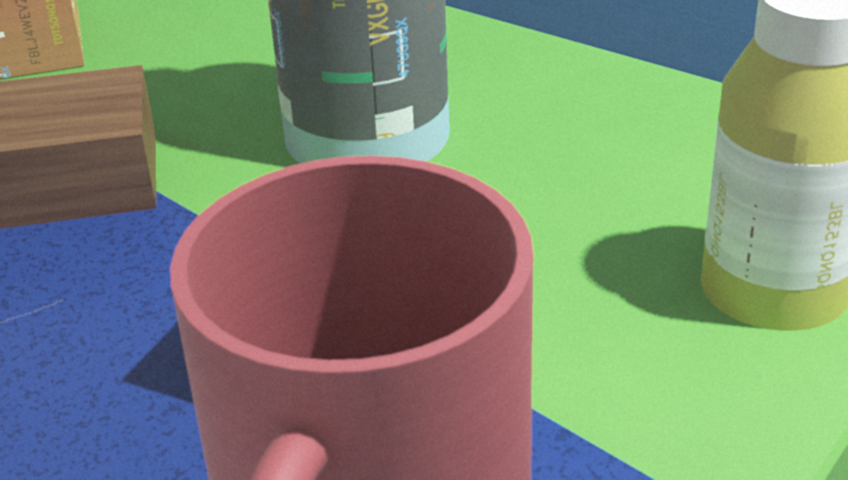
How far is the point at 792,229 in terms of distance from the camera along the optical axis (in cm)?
34.7

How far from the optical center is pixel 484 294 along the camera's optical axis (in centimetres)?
27.0

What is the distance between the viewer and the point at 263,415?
8.83 inches

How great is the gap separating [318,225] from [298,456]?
0.070 m

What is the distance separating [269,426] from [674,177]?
0.244 meters

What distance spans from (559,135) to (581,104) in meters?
0.024

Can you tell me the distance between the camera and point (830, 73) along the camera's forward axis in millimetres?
327

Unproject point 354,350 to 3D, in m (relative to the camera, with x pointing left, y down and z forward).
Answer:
(0.016, 0.025, 0.295)

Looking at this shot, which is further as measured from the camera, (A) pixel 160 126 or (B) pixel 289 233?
(A) pixel 160 126

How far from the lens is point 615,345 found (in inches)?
14.39

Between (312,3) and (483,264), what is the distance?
169 millimetres

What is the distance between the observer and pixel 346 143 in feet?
1.425

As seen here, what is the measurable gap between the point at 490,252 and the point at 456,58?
0.261 m

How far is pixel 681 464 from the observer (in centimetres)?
32.7

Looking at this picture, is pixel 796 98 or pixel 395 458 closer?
pixel 395 458

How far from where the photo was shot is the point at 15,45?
1.655ft

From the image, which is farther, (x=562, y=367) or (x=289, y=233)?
(x=562, y=367)

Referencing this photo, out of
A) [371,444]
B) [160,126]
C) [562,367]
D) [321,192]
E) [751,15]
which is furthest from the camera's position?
[751,15]

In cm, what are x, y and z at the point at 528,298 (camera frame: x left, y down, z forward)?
(-1.9, 1.1, 23.5)

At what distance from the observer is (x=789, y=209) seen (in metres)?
0.344

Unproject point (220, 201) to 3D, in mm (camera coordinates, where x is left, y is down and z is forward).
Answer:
(41, -8, 257)

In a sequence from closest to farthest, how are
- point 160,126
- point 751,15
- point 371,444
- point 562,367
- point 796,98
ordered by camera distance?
1. point 371,444
2. point 796,98
3. point 562,367
4. point 160,126
5. point 751,15

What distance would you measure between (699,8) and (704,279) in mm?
299
